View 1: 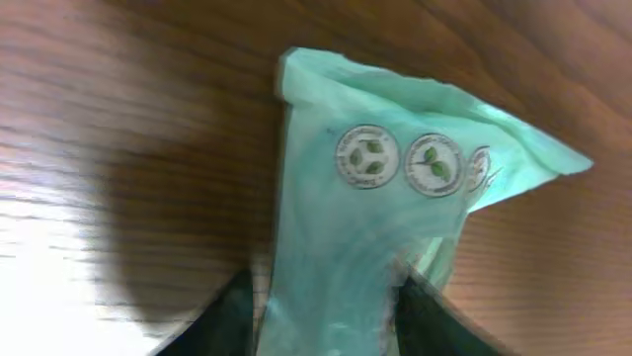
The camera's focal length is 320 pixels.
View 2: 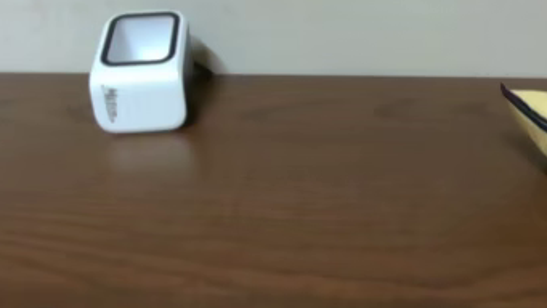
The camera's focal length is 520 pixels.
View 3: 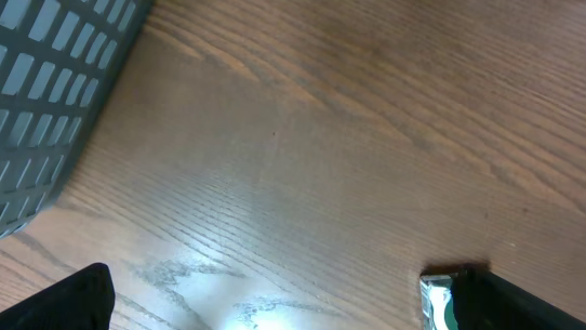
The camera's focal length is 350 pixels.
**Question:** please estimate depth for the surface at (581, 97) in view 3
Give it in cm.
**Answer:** 35.0

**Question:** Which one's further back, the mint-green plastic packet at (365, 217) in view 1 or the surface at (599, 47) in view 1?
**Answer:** surface at (599, 47) in view 1

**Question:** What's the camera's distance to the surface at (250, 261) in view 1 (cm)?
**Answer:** 9.8

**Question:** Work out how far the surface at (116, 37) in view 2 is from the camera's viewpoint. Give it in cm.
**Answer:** 53.7

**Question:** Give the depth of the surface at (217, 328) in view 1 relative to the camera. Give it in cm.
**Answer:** 6.3

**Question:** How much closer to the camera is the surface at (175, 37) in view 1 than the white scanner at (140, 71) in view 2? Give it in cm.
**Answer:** 41.5

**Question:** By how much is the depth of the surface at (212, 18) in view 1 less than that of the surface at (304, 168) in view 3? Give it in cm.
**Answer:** 26.8

